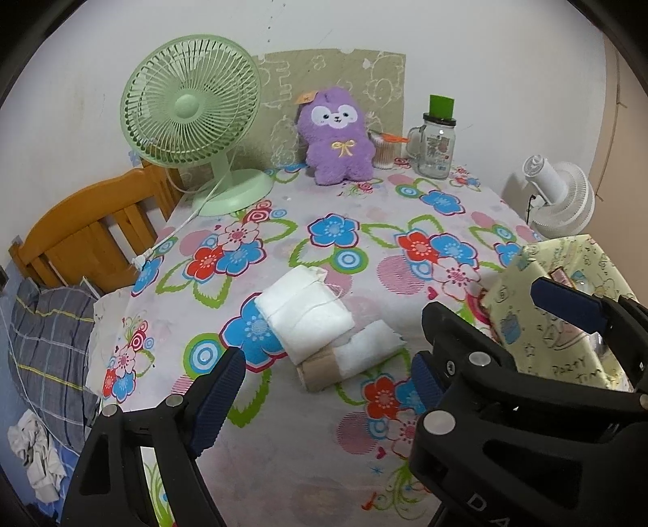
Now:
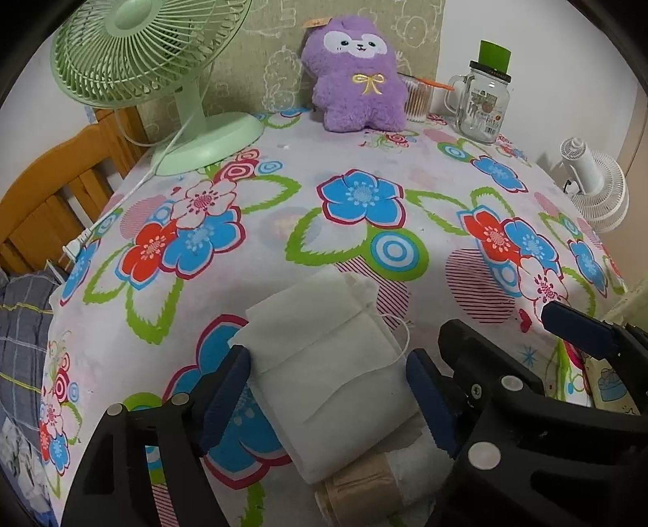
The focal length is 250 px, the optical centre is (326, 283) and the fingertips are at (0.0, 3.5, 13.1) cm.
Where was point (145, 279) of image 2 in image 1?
[205, 278]
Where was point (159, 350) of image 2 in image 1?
[217, 311]
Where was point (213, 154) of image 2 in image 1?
[240, 202]
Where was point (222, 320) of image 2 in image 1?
[254, 295]
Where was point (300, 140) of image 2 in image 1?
[298, 193]
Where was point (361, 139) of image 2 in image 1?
[339, 190]
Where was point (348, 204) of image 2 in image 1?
[325, 235]
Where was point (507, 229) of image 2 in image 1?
[432, 241]
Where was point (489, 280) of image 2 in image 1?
[407, 272]
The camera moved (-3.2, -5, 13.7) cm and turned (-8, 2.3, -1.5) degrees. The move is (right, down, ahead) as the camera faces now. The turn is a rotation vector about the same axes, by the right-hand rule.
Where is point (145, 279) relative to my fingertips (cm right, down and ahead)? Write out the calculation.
In image 1: (205, 278)
Lens distortion: too large to triangulate
Depth by eye ≈ 15.5 cm
Right of the camera ≈ -14.0 cm
Down from the camera ≈ -0.3 cm
Offset = (right, down, depth) - fingertips = (-14.0, -0.3, 15.5) - (0.0, 3.5, 13.1) = (-14.0, -3.8, 2.4) cm
Would closing now pinch that exact spot? no
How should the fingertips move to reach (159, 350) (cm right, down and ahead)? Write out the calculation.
In image 1: (217, 311)
Lens distortion: too large to triangulate
Depth by eye ≈ 12.5 cm
Right of the camera ≈ -10.4 cm
Down from the camera ≈ 4.1 cm
Offset = (right, down, depth) - fingertips = (-10.4, 4.1, 12.5) - (0.0, 3.5, 13.1) = (-10.4, 0.6, -0.6) cm
Would closing now pinch that exact spot? no
